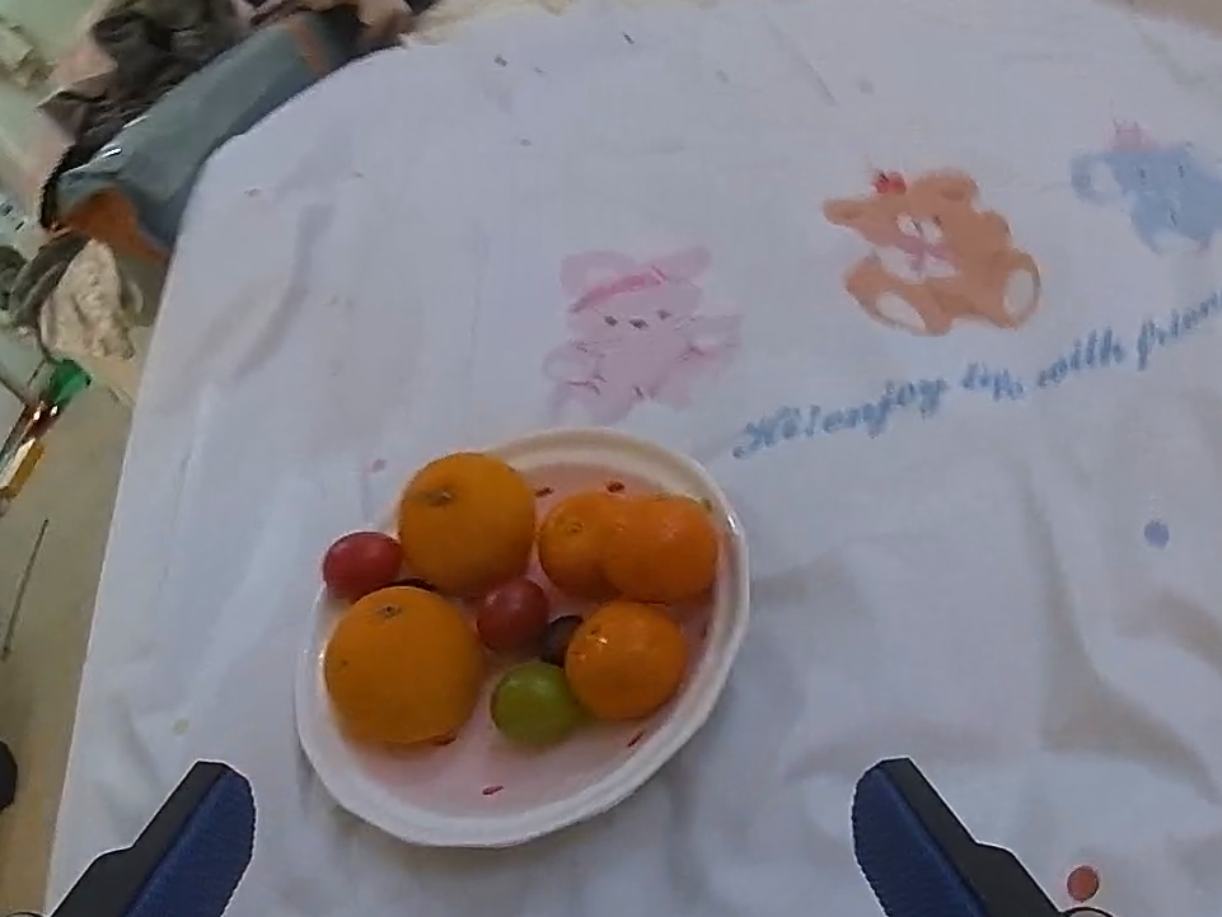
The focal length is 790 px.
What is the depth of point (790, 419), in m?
0.330
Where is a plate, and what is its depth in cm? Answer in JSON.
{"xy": [481, 787], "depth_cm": 28.9}
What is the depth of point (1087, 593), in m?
0.227
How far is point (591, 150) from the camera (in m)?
0.531
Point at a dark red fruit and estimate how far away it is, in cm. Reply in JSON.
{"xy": [361, 564], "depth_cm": 34.0}
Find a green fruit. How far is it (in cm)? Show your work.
Pixel: (537, 707)
Opposite edges: (512, 668), (554, 744)
Size in pixels = √((554 − 512)² + (744 − 668)²) = 87 px
Real size ≈ 3.2 cm
Distance from the camera = focal length × real size / size in pixels = 790 × 3.2 / 87 = 29.1 cm
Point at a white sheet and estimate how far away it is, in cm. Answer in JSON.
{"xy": [1053, 570], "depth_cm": 23.8}
